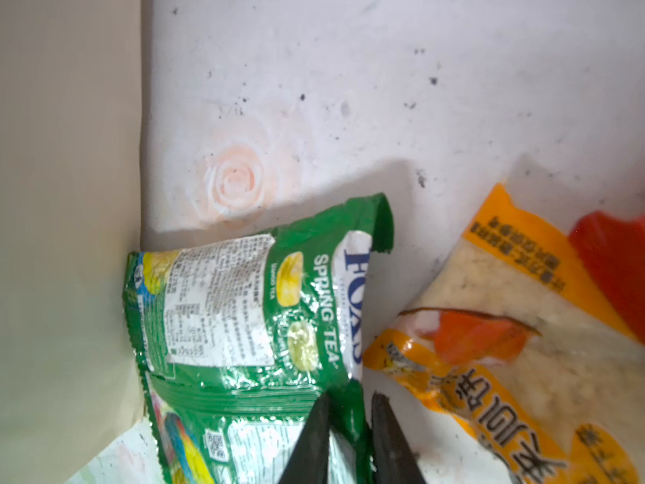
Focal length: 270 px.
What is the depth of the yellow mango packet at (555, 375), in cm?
7.6
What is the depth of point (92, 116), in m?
0.110
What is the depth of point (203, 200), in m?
0.136
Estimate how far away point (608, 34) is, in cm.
7.5
